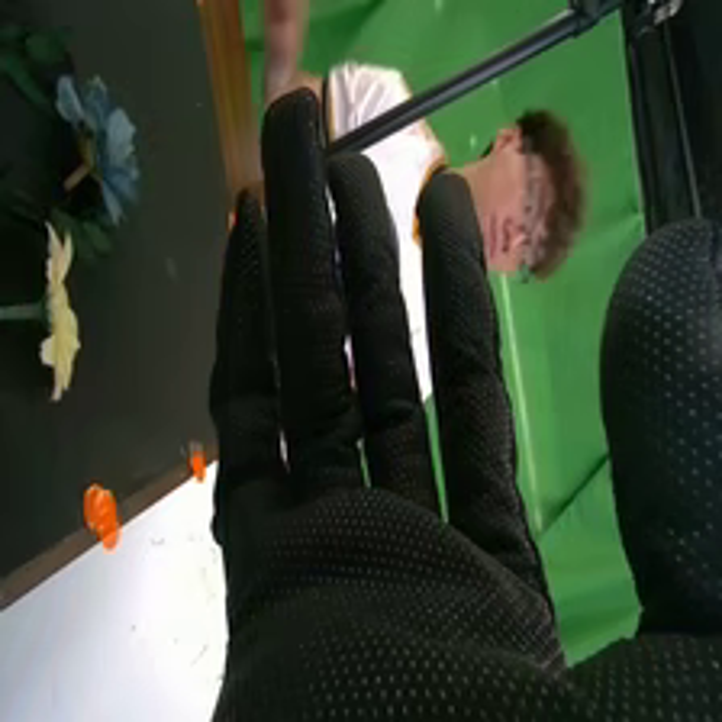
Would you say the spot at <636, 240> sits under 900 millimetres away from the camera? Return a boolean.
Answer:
False
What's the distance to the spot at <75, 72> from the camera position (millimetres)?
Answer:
About 211 millimetres.
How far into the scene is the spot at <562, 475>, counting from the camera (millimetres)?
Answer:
About 1318 millimetres.
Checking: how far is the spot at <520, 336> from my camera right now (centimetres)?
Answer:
About 134.3 centimetres.
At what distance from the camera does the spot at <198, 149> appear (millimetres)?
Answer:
About 341 millimetres.
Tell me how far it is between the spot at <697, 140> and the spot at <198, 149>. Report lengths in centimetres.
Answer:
About 281.6 centimetres.
